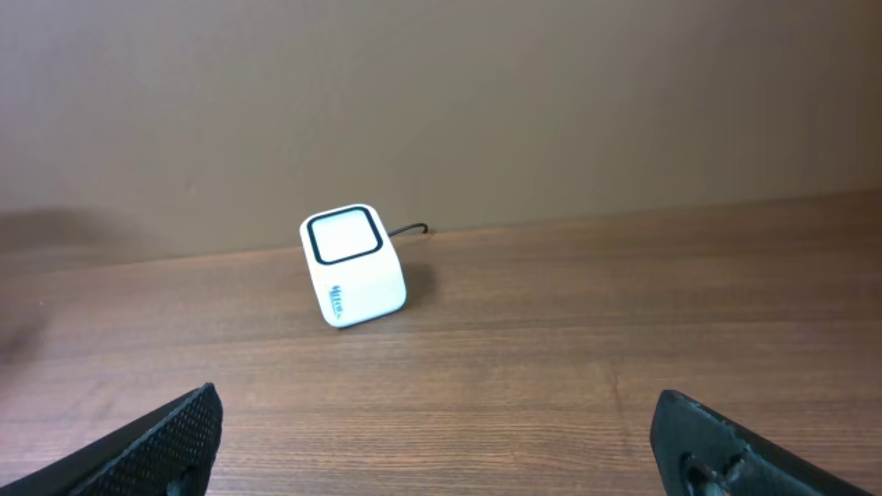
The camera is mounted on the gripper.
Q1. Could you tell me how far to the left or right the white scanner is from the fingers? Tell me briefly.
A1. Laterally, the white scanner lies away from the gripper tips by 8.7 cm left.

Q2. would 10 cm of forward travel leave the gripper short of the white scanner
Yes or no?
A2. yes

